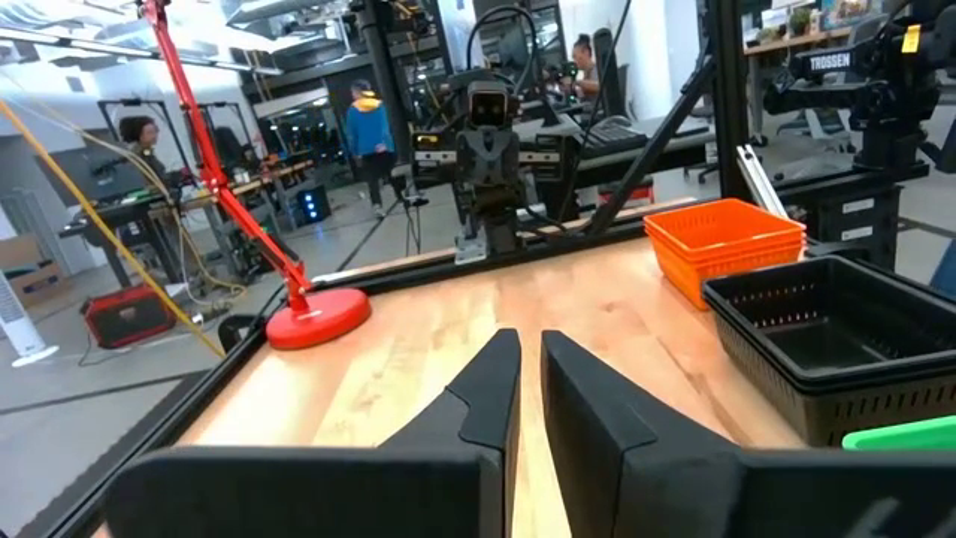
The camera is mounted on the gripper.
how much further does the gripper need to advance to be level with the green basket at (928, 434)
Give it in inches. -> 3.1 inches.
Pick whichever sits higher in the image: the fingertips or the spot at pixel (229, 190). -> The spot at pixel (229, 190).
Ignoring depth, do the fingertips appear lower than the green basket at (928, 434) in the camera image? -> No.
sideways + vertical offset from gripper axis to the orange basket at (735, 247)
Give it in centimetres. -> 23.0 centimetres to the right and 7.8 centimetres down.
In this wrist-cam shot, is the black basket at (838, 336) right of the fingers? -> Yes.
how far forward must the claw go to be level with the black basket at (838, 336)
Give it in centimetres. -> 25.6 centimetres.
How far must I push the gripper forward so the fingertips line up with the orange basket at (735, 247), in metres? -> 0.345 metres.
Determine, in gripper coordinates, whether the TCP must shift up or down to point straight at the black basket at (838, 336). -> Down.
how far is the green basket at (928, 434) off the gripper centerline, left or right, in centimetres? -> 18.7 centimetres to the right.
